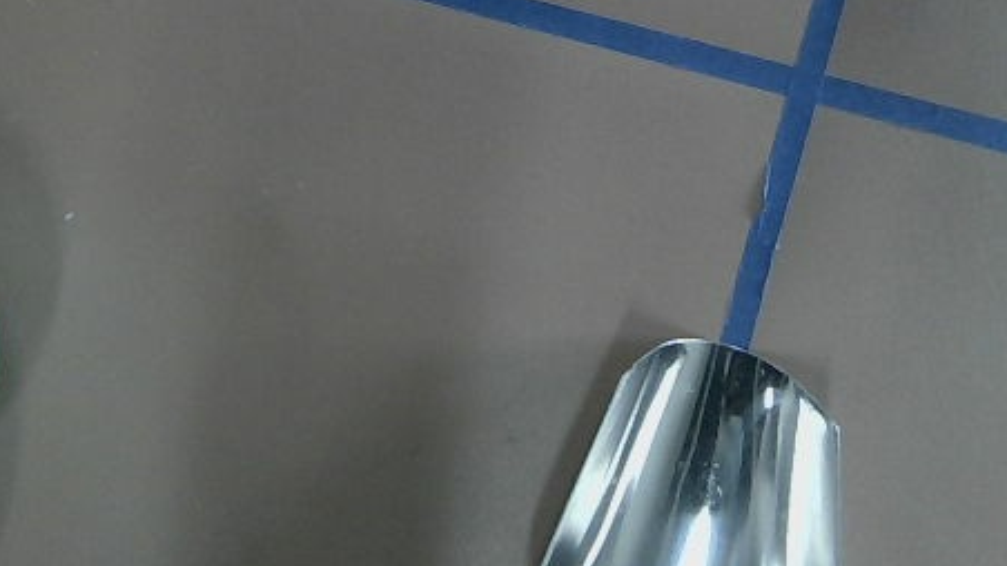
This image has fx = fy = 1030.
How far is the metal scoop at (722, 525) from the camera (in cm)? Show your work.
Actual size ≈ 8.8 cm
Opposite edges: (560, 525), (836, 525)
Apparent size = 836 - 560 = 276 px
Depth = focal length * actual size / apparent size = 1030 * 8.8 / 276 = 32.8 cm
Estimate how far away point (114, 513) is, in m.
0.345
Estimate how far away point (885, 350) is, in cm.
33.9
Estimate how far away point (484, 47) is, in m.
0.341
